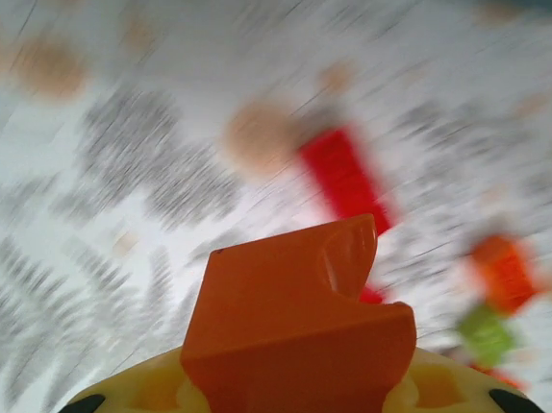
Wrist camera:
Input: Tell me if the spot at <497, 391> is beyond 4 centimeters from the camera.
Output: Yes
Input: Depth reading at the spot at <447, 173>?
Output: 23.6 centimeters
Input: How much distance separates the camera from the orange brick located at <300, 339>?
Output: 5.8 centimeters
